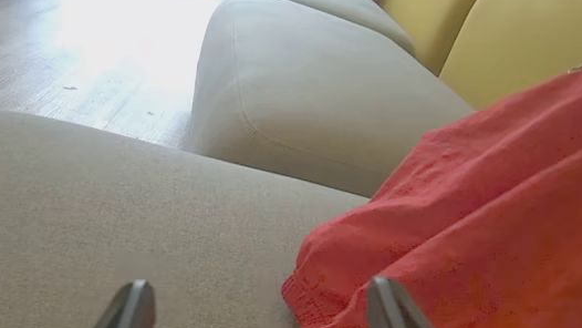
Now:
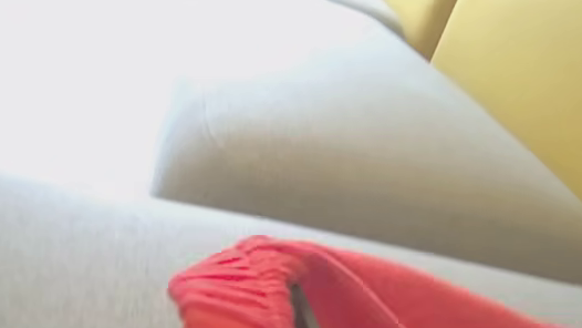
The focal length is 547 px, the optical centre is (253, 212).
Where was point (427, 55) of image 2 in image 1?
[435, 70]
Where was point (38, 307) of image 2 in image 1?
[144, 206]
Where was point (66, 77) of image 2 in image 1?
[102, 79]
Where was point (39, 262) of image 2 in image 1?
[139, 181]
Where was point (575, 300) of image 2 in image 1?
hidden
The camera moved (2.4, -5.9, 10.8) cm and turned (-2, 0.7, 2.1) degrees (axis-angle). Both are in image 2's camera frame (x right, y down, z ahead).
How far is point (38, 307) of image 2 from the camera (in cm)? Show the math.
Match in image 1: (144, 206)
Lens distortion: small
Without the rotation = (144, 206) rotated by (2, -0.7, -2.1) degrees = (136, 191)
Shift in y = 191 - 307 = -116 px
Pixels from centre = 191 - 212 = -21 px
Depth = (focal length * move down - pixels from centre * move ahead) / shift = (547 * (-5.9) - (-21) * 10.8) / (-116) = (-3227.3 - (-226.8)) / (-116) = -3000.5 / (-116) = 25.9 cm
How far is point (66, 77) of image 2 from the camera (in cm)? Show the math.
Match in image 1: (102, 79)
Lens distortion: small
Without the rotation = (102, 79) rotated by (2, -0.7, -2.1) degrees = (88, 64)
Shift in x = 88 - 66 = 22 px
Pixels from centre = 88 - 253 = -165 px
Depth = (focal length * move right - pixels from centre * move ahead) / shift = (547 * 2.4 - (-165) * 10.8) / 22 = (1312.8 - (-1782)) / 22 = 3094.8 / 22 = 140.7 cm
